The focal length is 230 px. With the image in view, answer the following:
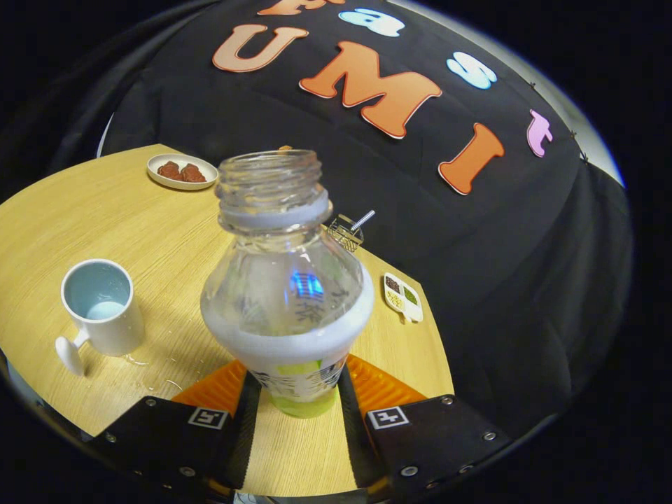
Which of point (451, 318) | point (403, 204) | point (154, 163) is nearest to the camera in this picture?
point (154, 163)

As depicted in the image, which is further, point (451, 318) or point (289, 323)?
point (451, 318)

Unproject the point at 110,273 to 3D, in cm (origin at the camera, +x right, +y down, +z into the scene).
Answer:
(-24.6, 2.4, 16.0)

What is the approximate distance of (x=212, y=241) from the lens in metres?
0.389

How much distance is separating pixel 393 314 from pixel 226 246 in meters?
0.411

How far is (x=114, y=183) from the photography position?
1.092ft

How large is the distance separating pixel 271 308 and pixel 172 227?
41.5 centimetres

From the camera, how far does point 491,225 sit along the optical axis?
2.189 ft

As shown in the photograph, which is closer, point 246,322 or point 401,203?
point 246,322

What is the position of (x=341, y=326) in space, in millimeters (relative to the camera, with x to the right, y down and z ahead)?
(2, 27, 70)

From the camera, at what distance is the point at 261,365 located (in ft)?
0.230

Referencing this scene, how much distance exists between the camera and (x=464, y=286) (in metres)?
0.805

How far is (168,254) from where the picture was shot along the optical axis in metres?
0.306

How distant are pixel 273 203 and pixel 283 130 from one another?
0.669 m

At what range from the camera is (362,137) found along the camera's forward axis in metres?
0.578

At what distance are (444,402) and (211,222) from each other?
0.497m

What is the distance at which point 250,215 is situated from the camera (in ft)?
0.195
